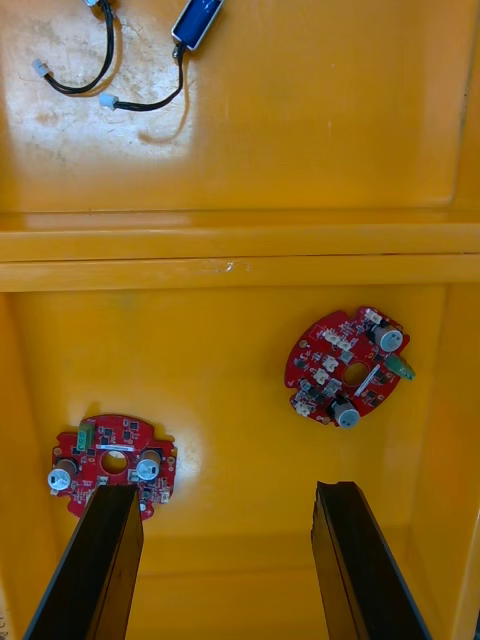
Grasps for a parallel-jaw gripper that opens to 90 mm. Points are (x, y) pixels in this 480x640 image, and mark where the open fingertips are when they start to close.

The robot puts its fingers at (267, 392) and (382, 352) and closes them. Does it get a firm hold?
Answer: No

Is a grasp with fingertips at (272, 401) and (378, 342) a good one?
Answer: No

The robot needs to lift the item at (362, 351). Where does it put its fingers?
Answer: [[317, 304], [404, 381]]

